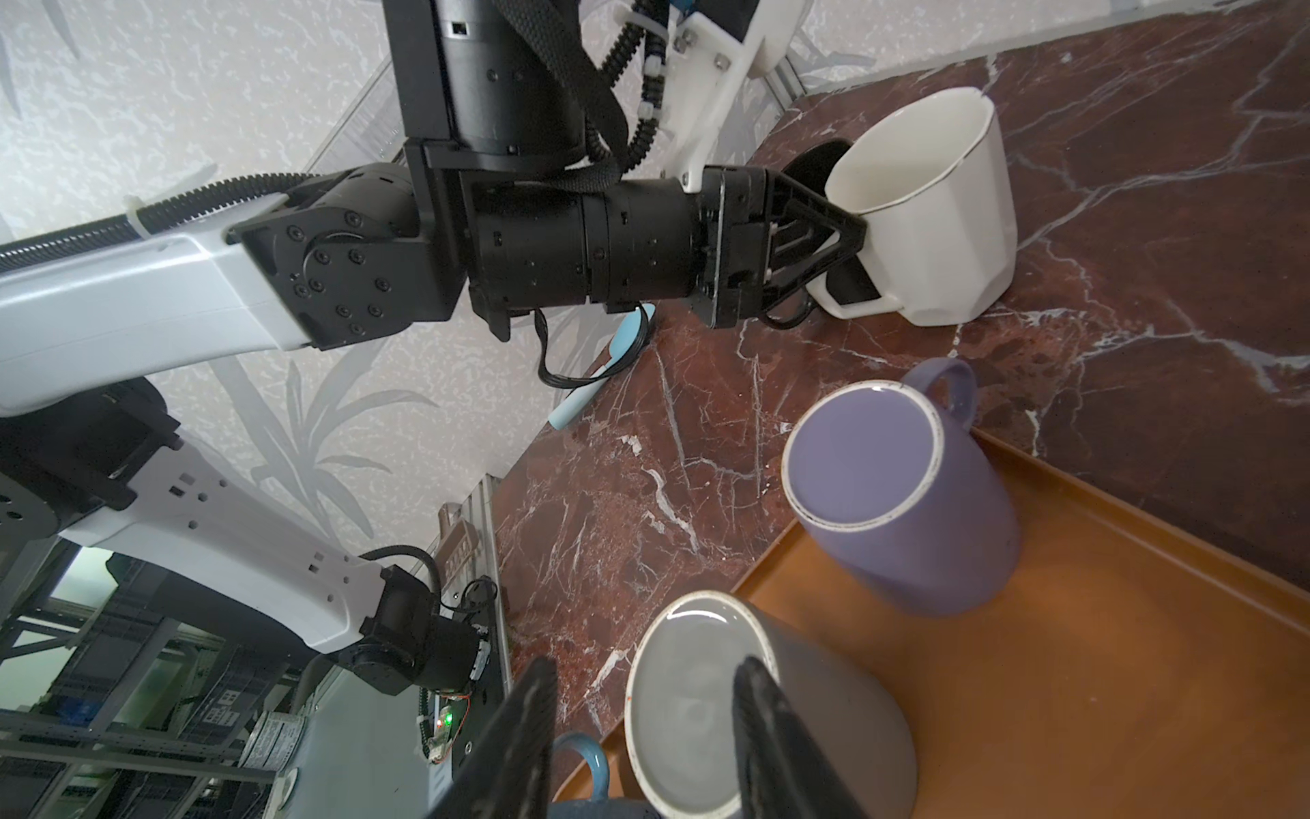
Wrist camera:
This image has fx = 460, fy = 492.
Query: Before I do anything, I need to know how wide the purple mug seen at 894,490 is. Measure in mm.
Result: roughly 85 mm
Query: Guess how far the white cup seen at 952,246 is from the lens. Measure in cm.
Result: roughly 25.2 cm
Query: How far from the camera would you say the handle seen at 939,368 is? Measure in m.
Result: roughly 0.232 m
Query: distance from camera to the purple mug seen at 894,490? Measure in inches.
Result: roughly 7.5 in
